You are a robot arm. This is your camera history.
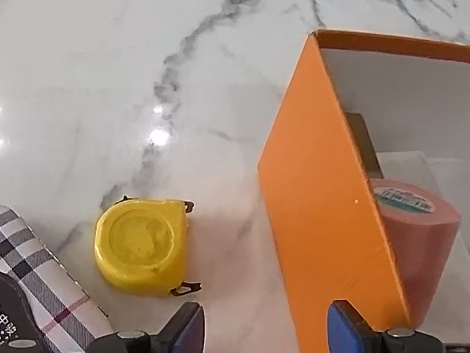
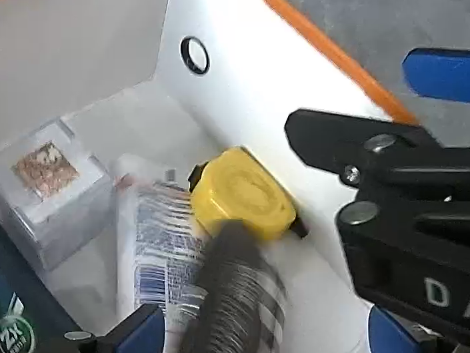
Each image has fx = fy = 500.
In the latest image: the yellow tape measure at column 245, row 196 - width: 49 millimetres.
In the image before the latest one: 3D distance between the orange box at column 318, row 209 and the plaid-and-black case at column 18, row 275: 155 millimetres.
